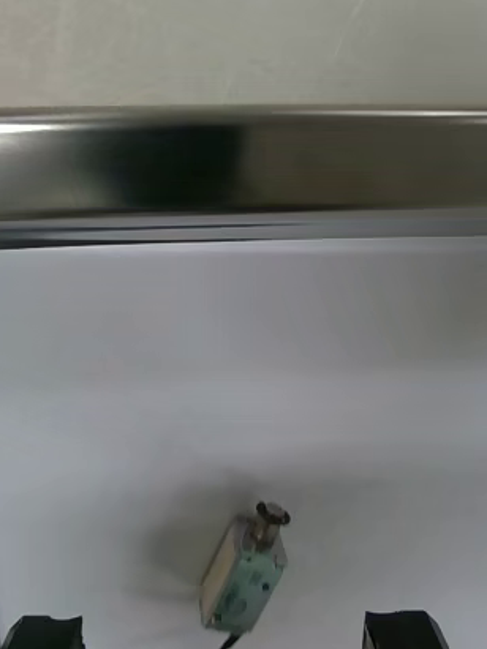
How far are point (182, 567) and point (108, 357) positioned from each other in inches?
1.97

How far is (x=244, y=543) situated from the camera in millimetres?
121

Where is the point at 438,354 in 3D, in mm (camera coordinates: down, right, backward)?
(6, 37, -118)

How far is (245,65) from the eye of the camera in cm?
9.8

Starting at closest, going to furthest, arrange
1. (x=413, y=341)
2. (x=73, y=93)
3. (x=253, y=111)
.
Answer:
(x=253, y=111), (x=73, y=93), (x=413, y=341)

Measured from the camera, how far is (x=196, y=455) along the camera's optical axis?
11.9 cm

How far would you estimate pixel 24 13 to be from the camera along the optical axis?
3.61 inches

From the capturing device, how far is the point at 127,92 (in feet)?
0.319

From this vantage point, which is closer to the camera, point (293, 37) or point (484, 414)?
point (293, 37)

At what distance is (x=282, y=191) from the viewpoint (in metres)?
0.076

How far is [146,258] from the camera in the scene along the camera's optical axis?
0.103m

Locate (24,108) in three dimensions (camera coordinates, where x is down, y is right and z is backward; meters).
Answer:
(-0.033, -0.034, -0.096)

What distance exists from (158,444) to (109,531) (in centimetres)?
2.2

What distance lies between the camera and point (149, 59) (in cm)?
9.6

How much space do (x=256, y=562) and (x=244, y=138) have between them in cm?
8.2

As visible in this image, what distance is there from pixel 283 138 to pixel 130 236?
0.112 feet

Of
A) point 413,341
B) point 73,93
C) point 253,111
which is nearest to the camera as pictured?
point 253,111

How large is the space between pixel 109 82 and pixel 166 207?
0.109 ft

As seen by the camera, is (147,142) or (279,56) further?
(279,56)

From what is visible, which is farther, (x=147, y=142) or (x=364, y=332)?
(x=364, y=332)

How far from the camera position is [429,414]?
0.123m

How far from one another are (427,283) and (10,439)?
81 millimetres

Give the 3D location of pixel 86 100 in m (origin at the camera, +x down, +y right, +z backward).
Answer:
(-0.035, -0.024, -0.097)
